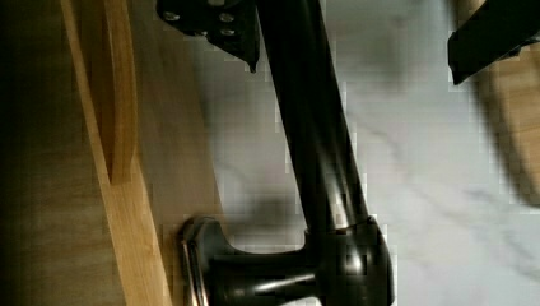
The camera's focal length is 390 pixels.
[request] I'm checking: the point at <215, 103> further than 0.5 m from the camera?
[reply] no
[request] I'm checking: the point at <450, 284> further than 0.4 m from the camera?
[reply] no
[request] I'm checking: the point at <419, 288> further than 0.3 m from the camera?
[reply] no
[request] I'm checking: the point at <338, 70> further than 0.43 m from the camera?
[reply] no
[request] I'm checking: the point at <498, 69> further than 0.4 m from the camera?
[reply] no
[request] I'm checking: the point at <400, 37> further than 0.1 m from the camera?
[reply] yes
